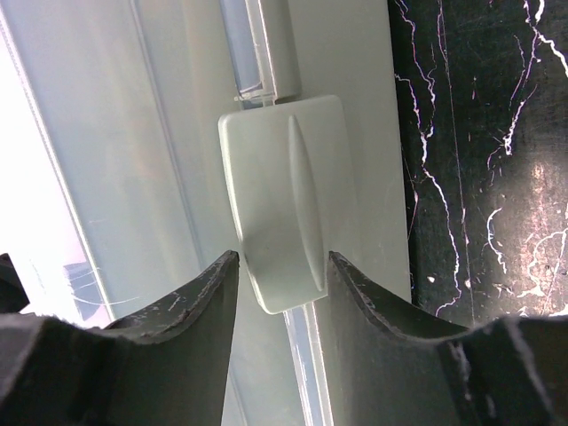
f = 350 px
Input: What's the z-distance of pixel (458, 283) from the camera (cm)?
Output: 23.2
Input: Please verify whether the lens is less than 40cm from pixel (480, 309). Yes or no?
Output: Yes.
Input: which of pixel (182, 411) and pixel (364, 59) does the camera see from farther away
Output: pixel (364, 59)
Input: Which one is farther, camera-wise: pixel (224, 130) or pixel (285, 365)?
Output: pixel (285, 365)
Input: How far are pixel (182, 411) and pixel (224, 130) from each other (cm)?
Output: 9.8
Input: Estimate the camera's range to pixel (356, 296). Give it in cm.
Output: 9.3
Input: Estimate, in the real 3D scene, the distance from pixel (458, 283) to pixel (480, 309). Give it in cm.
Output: 2.0
